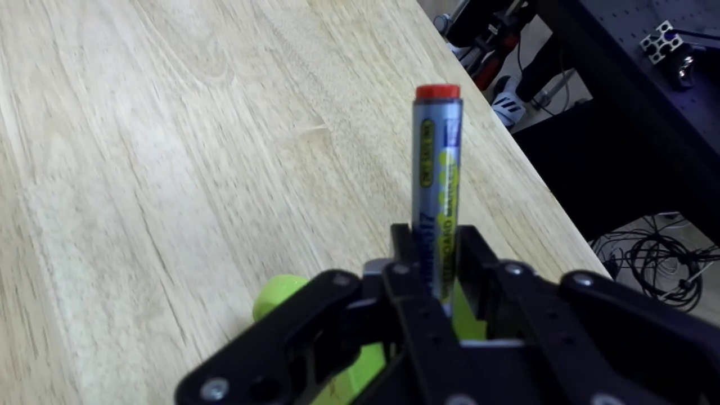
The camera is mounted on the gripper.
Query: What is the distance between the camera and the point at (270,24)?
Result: 366 millimeters
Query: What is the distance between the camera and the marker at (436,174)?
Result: 151 millimeters
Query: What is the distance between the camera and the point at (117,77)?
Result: 288 millimeters
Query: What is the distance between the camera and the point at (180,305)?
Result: 237 millimeters
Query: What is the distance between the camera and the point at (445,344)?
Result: 87 millimeters
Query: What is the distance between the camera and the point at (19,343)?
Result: 204 millimeters
